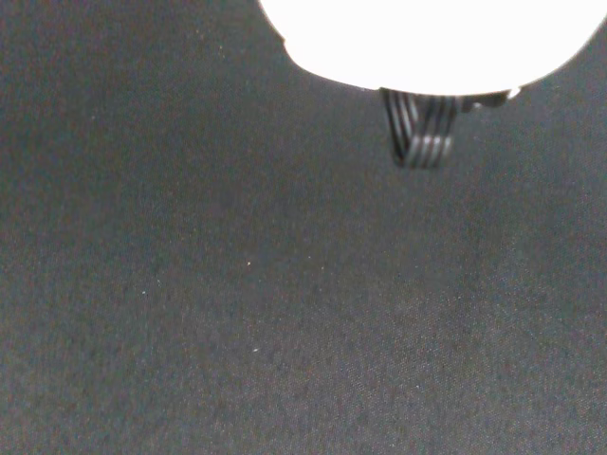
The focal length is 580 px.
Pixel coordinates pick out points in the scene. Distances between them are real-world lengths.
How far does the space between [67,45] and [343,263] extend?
0.126 m

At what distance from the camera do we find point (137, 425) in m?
0.208

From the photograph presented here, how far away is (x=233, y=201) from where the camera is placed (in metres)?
0.210

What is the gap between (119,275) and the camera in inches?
8.21

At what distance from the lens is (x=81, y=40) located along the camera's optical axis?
20.9 centimetres

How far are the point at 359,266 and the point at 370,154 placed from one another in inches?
1.63

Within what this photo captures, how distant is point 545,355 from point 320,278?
8.7 centimetres

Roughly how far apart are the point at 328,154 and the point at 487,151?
0.058 m

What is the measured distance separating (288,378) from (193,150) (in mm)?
90

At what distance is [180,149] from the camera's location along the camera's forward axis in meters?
0.210

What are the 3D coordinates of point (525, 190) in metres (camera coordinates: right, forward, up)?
(0.081, 0.214, 0.014)

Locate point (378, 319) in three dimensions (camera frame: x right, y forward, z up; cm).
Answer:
(2.7, 21.2, -3.4)

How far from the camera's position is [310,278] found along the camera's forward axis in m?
0.211

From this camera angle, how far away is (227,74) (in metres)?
0.211

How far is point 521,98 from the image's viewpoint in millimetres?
215

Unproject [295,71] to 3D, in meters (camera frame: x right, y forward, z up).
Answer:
(-0.004, 0.212, 0.057)

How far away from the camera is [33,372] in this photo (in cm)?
20.7

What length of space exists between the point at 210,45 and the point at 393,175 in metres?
0.082
